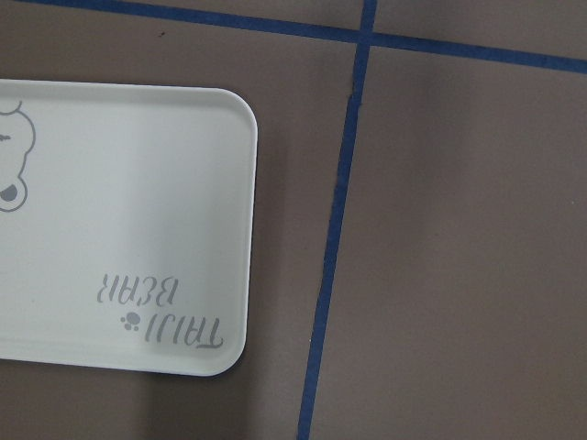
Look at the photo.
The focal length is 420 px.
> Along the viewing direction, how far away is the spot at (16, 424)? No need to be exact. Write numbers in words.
Thirty-five centimetres.
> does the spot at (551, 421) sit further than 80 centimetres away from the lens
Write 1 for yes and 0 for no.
0
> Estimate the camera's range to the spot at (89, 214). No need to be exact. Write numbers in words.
Thirty-four centimetres.
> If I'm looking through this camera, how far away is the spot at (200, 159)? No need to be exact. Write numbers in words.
Thirty-four centimetres.
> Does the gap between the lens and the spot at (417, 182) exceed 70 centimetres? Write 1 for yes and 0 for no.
0
